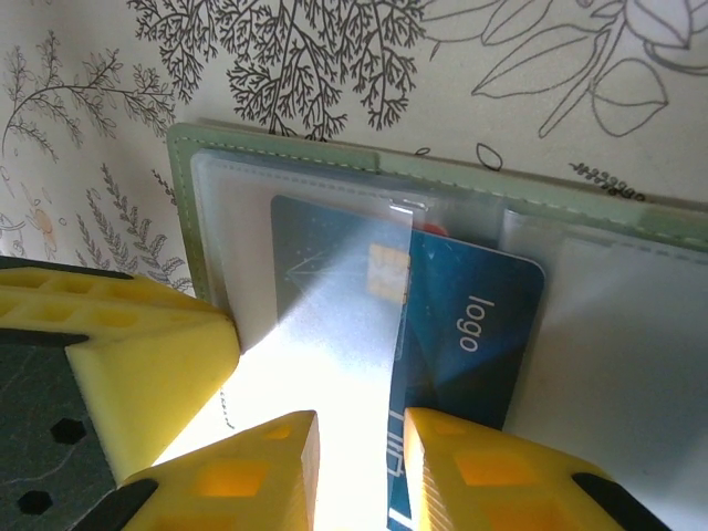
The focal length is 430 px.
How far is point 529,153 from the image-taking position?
6.8cm

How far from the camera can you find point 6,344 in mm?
79

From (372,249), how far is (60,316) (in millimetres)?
72

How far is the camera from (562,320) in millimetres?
69

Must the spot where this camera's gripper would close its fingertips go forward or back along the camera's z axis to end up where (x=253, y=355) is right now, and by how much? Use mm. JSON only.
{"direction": "forward", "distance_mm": 29}

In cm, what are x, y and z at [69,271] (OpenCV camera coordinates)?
(-7.9, 0.2, 11.7)

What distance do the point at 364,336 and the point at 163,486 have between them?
45 millimetres

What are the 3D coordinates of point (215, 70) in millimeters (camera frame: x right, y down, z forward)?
(-33, -45, 99)

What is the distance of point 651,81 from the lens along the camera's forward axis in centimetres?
5.7

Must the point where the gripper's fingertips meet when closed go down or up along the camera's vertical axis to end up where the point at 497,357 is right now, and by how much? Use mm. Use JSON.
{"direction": "up", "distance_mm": 19}

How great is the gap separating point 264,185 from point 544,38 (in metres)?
0.057

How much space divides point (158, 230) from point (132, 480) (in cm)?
9.1

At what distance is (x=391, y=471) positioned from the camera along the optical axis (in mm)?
107

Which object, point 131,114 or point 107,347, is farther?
point 131,114

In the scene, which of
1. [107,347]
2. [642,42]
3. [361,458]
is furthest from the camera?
[361,458]

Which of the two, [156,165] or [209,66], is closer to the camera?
[209,66]

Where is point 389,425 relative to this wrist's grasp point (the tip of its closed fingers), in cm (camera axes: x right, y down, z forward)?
(0.6, 0.1, 0.6)

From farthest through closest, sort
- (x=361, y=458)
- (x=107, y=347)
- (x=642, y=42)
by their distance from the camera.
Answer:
(x=361, y=458) > (x=107, y=347) > (x=642, y=42)

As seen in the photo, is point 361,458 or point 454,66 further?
point 361,458

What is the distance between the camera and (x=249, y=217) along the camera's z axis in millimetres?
97

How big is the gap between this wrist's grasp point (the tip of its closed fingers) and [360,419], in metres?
0.012

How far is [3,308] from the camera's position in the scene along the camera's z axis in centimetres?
9.3

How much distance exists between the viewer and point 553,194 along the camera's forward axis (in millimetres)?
65

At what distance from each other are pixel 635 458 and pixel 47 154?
20.2cm

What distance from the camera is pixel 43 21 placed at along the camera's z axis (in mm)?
130

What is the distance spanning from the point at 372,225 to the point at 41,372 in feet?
0.227

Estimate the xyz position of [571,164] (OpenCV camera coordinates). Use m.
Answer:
(0.033, -0.015, 0.066)
